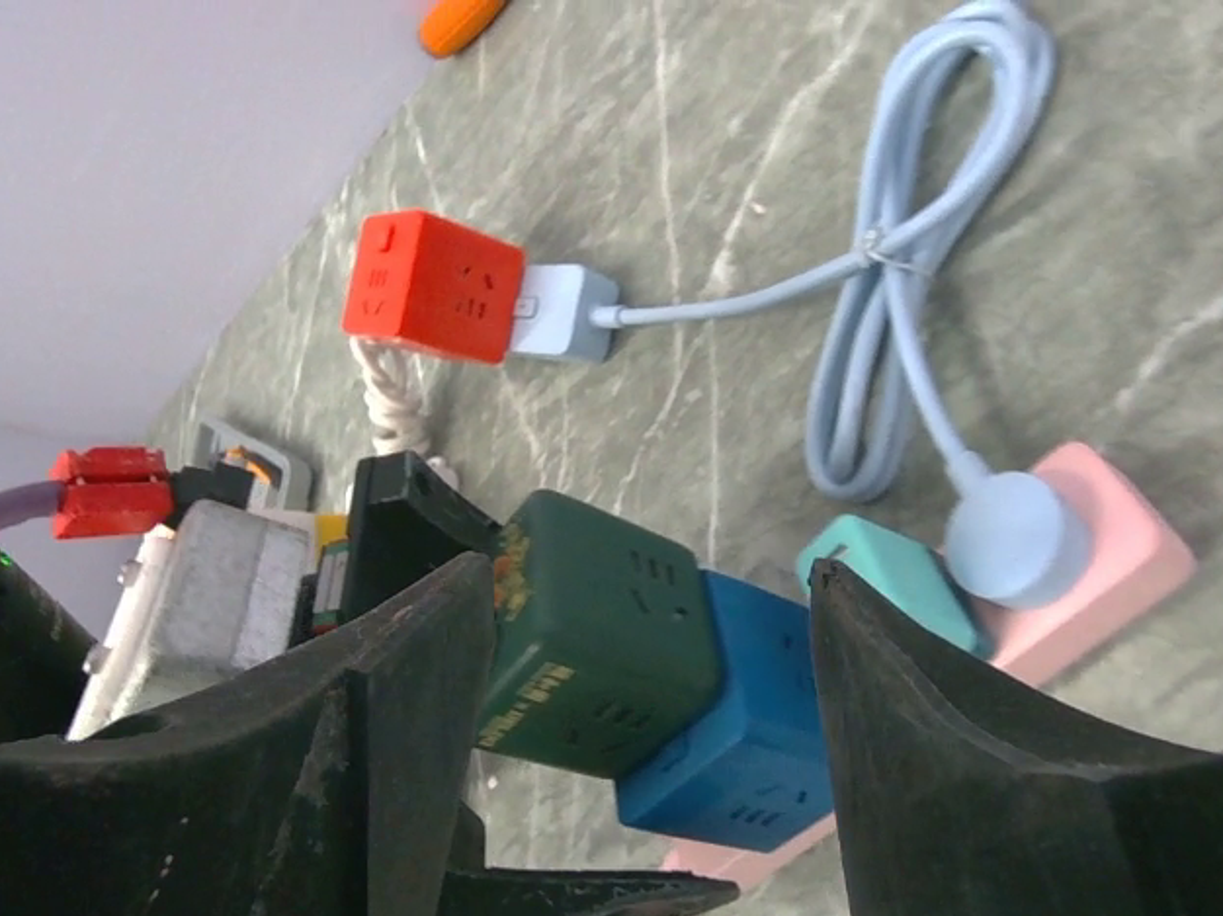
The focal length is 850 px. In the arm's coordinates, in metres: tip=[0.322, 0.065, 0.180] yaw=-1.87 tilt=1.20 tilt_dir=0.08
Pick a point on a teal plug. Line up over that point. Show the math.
Teal plug: pixel (893, 561)
Where the gripper would land: (957, 587)
Error right in the picture ~ -0.008 m
Error up in the picture ~ 0.007 m
Picture right, in the arm's axes = (cos(yaw), sin(yaw)) = (cos(-1.87), sin(-1.87)) = (-0.295, -0.956)
Picture up, in the arm's axes = (-sin(yaw), cos(yaw)) = (0.956, -0.295)
Move = error right * picture right + error up * picture up = -0.008 * (-0.295, -0.956) + 0.007 * (0.956, -0.295) = (0.009, 0.006) m
Goal = tip + move = (0.322, 0.065) + (0.009, 0.006) = (0.331, 0.071) m
Distance to move = sqrt(0.009**2 + 0.006**2) = 0.011 m
Already lined up (within 0.02 m)? 0.011 < 0.02, so yes
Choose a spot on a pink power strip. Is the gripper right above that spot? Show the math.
Pink power strip: pixel (1048, 635)
Where the gripper would land: (957, 587)
Error right in the picture ~ 0.019 m
Error up in the picture ~ -0.013 m
Picture right, in the arm's axes = (cos(yaw), sin(yaw)) = (cos(-1.87), sin(-1.87)) = (-0.295, -0.956)
Picture up, in the arm's axes = (-sin(yaw), cos(yaw)) = (0.956, -0.295)
Move = error right * picture right + error up * picture up = 0.019 * (-0.295, -0.956) + (-0.013) * (0.956, -0.295) = (-0.018, -0.014) m
Goal = tip + move = (0.322, 0.065) + (-0.018, -0.014) = (0.304, 0.051) m
Distance to move = sqrt((-0.018)**2 + (-0.014)**2) = 0.023 m
Lined up (within 0.02 m)? 0.023 >= 0.02, so no
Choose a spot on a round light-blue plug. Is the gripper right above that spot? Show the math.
Round light-blue plug: pixel (1020, 538)
Where the gripper would land: (957, 587)
Error right in the picture ~ 0.018 m
Error up in the picture ~ 0.013 m
Picture right, in the arm's axes = (cos(yaw), sin(yaw)) = (cos(-1.87), sin(-1.87)) = (-0.295, -0.956)
Picture up, in the arm's axes = (-sin(yaw), cos(yaw)) = (0.956, -0.295)
Move = error right * picture right + error up * picture up = 0.018 * (-0.295, -0.956) + 0.013 * (0.956, -0.295) = (0.007, -0.021) m
Goal = tip + move = (0.322, 0.065) + (0.007, -0.021) = (0.329, 0.044) m
Distance to move = sqrt(0.007**2 + (-0.021)**2) = 0.022 m
Lined up (within 0.02 m)? 0.022 >= 0.02, so no
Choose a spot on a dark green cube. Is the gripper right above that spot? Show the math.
Dark green cube: pixel (606, 678)
Where the gripper would land: (957, 587)
Error right in the picture ~ -0.059 m
Error up in the picture ~ -0.023 m
Picture right, in the arm's axes = (cos(yaw), sin(yaw)) = (cos(-1.87), sin(-1.87)) = (-0.295, -0.956)
Picture up, in the arm's axes = (-sin(yaw), cos(yaw)) = (0.956, -0.295)
Move = error right * picture right + error up * picture up = -0.059 * (-0.295, -0.956) + (-0.023) * (0.956, -0.295) = (-0.005, 0.063) m
Goal = tip + move = (0.322, 0.065) + (-0.005, 0.063) = (0.317, 0.128) m
Distance to move = sqrt((-0.005)**2 + 0.063**2) = 0.063 m
Lined up (within 0.02 m)? 0.063 >= 0.02, so no
